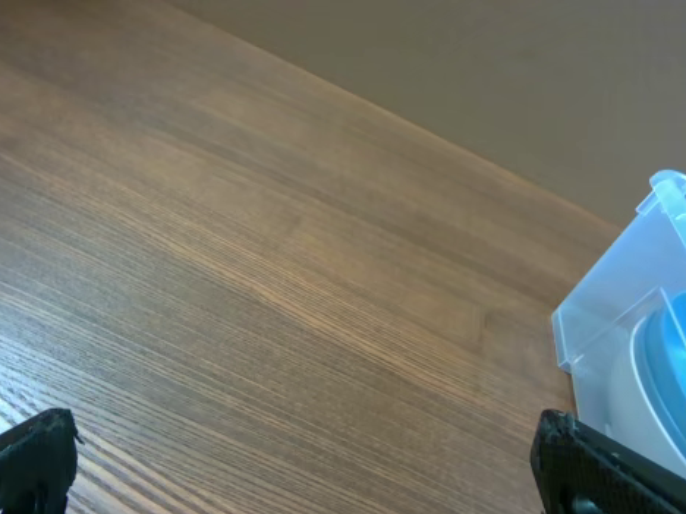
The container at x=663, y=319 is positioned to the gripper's right.
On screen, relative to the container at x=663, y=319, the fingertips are lower.
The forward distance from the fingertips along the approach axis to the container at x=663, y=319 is 161 millimeters.
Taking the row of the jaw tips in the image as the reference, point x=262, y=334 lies above it.
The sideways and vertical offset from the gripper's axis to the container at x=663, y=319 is 207 millimeters right and 77 millimeters down.
